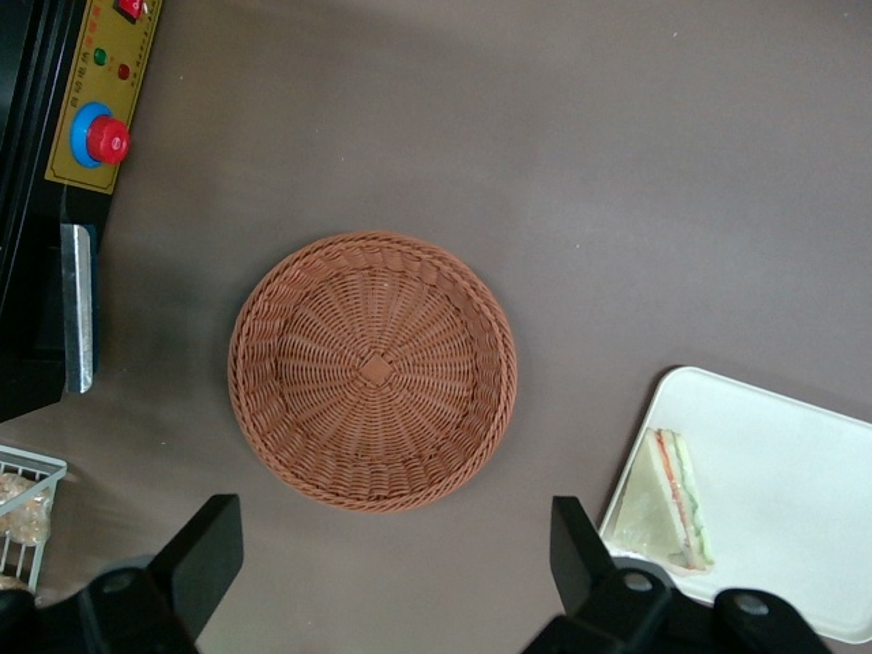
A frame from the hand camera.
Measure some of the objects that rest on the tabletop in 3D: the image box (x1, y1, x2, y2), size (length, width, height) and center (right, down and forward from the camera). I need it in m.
- round brown wicker basket: [229, 232, 516, 512], [0.284, 0.281, 0.058], [-0.064, 0.046, 0.563] m

